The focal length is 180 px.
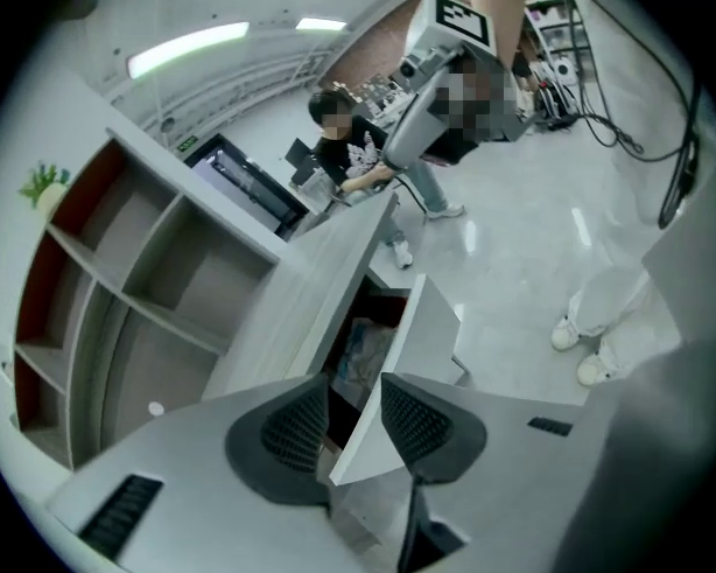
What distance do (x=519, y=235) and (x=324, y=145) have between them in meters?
1.226

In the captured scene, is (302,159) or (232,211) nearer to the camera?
(232,211)

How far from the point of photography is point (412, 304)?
15.7 cm

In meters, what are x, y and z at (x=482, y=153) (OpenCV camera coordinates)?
(1.233, -1.333, 1.285)

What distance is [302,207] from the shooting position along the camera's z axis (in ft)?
11.027

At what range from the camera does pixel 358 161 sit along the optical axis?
0.980m

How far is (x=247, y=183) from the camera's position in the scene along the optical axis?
2962mm

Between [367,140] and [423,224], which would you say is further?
[423,224]

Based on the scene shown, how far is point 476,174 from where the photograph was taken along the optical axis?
3.942 feet

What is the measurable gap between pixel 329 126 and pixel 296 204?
292.6cm

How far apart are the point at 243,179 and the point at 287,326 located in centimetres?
414.9

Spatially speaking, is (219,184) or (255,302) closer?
(255,302)

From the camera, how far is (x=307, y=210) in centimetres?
343.3

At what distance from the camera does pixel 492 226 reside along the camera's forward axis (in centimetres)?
90.1

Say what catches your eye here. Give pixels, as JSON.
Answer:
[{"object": "open desk drawer", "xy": [419, 340]}]

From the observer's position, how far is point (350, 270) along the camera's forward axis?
0.492 feet

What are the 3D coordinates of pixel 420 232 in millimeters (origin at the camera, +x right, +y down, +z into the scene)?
(484, -418, 1292)

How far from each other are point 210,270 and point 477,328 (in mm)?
1032
